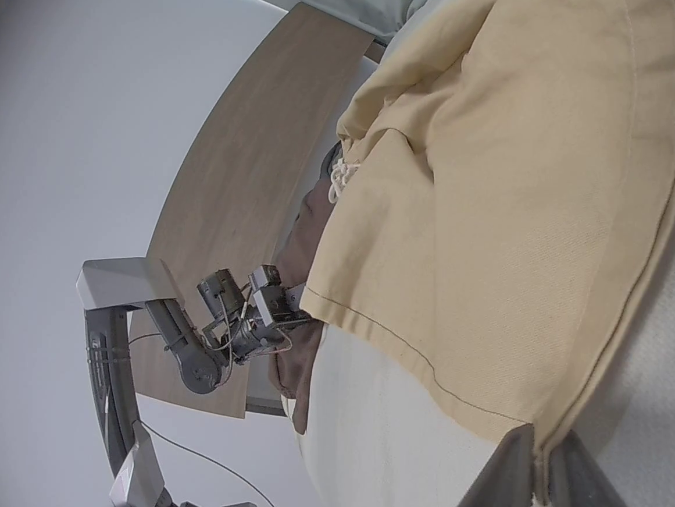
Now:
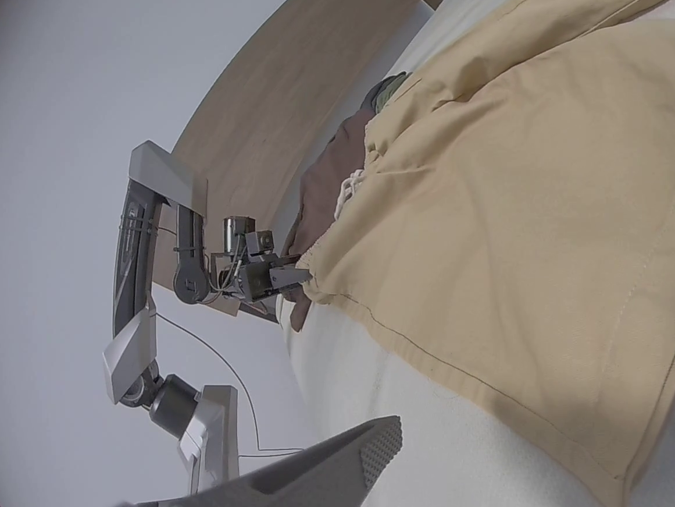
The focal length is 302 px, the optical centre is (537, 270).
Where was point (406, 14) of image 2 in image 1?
[351, 73]
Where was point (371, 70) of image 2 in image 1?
[328, 135]
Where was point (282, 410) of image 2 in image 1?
[314, 501]
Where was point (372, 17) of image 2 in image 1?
[318, 83]
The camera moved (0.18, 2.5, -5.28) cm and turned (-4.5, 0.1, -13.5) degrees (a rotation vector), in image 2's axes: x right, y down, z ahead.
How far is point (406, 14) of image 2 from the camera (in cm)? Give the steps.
Match in image 1: (351, 73)
Lens distortion: too large to triangulate
Depth ≈ 92.3 cm
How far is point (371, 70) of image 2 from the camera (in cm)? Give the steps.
Match in image 1: (328, 135)
Lens distortion: too large to triangulate
Depth ≈ 88.3 cm
